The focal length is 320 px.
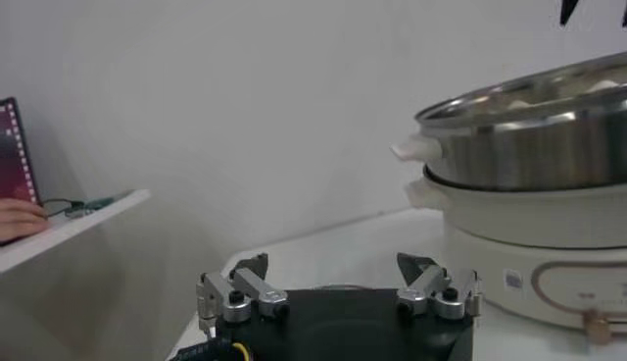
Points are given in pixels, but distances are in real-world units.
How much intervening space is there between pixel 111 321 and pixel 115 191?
365 millimetres

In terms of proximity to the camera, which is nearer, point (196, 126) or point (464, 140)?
point (464, 140)

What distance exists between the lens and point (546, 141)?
258 millimetres

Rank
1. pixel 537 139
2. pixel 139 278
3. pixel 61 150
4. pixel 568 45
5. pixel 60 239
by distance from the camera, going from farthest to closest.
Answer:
1. pixel 139 278
2. pixel 61 150
3. pixel 568 45
4. pixel 60 239
5. pixel 537 139

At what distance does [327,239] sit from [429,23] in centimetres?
47.0

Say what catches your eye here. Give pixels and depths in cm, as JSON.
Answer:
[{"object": "steamer", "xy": [529, 137], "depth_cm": 26.5}]

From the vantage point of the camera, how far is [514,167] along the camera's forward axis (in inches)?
11.04

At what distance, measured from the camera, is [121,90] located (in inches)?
27.12

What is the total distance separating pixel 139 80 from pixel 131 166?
19.1 centimetres

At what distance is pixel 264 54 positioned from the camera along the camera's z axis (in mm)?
650

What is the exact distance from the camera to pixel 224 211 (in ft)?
2.438

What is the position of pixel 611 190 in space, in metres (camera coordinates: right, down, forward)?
(0.226, 0.006, 0.244)

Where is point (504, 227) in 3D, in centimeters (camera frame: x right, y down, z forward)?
(18.2, 4.2, 31.0)

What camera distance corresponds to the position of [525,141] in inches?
10.53

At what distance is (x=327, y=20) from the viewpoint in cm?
62.6

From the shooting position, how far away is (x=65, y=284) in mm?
826

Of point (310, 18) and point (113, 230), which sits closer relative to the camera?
point (310, 18)

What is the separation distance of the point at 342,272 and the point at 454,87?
424mm
